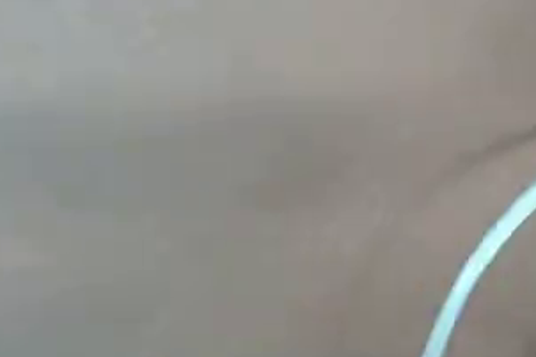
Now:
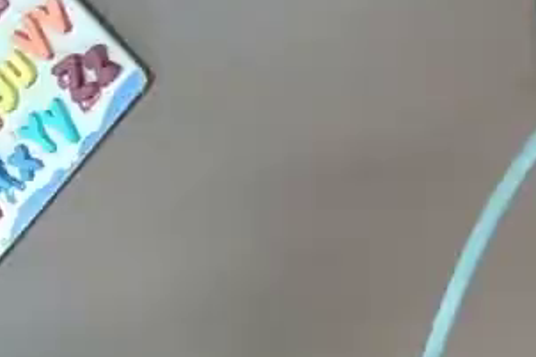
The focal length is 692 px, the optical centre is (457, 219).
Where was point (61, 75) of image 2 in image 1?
out of view
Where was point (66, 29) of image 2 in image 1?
out of view
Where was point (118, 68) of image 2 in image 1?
out of view
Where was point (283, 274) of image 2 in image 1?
out of view
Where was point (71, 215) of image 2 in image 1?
out of view
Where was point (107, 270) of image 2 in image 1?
out of view
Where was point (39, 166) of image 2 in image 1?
out of view
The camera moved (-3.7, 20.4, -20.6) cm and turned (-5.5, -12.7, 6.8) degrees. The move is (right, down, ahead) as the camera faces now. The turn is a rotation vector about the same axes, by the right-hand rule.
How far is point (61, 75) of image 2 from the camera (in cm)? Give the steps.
Match in image 1: out of view, so can't triangulate
Depth ~ 52.2 cm
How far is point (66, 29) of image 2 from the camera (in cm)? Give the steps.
Match in image 1: out of view, so can't triangulate
Depth ~ 50.7 cm
